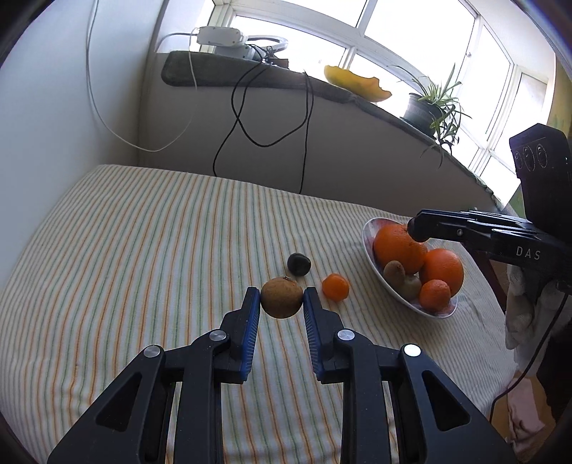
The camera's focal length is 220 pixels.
Question: The brown kiwi located at (281,298) is how far from the striped cloth located at (143,250)?
(A) 0.153 m
(B) 0.321 m
Answer: (A) 0.153 m

Question: Could you work out the distance between the yellow dish located at (354,84) and the bowl located at (368,232)?
(A) 0.235 m
(B) 0.386 m
(C) 1.045 m
(D) 0.635 m
Answer: (B) 0.386 m

Question: How far apart are the small mandarin located at (335,286) and the potted plant located at (425,110) in real space, point to point?
(A) 0.353 m
(B) 0.607 m
(C) 1.044 m
(D) 0.205 m
Answer: (B) 0.607 m

Question: depth of the striped cloth
(A) 0.102 m
(B) 0.329 m
(C) 0.057 m
(D) 0.183 m
Answer: (D) 0.183 m

Question: In terms of depth, which comes first from the camera: the small mandarin or the brown kiwi?
(A) the brown kiwi
(B) the small mandarin
Answer: (A) the brown kiwi

